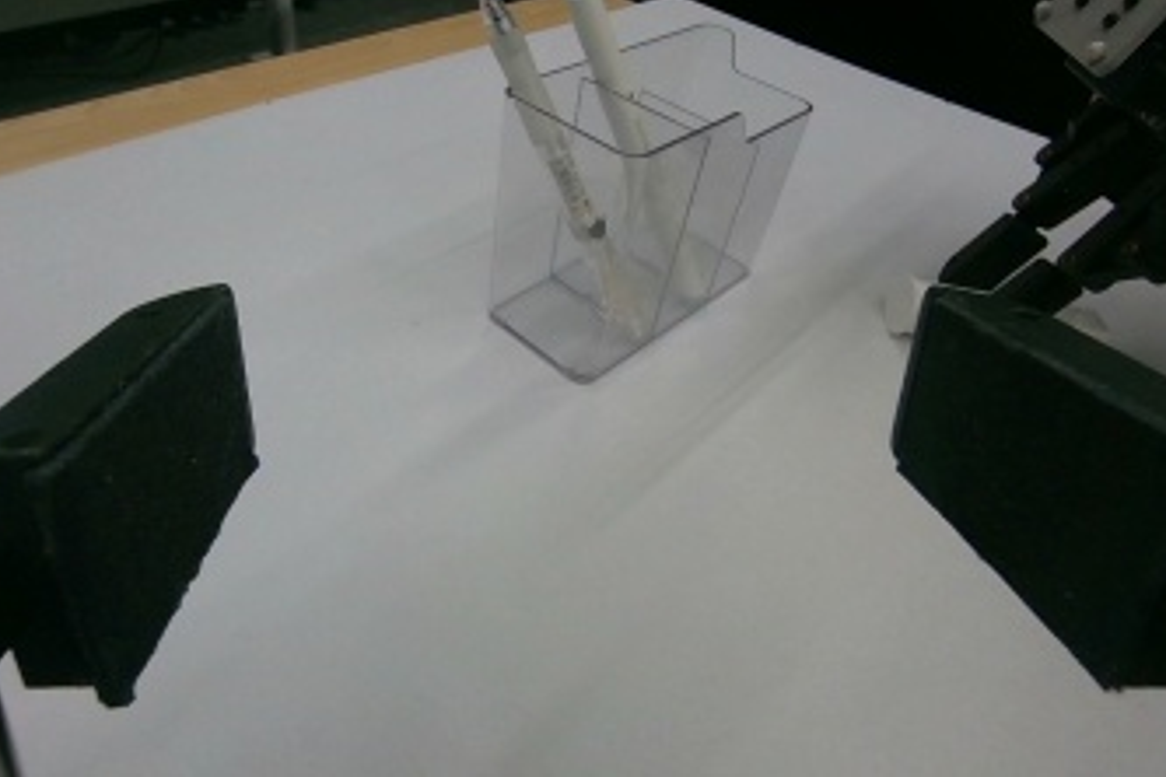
distance from camera to the holder: 28.5 cm
the holder span across: 14.8 cm
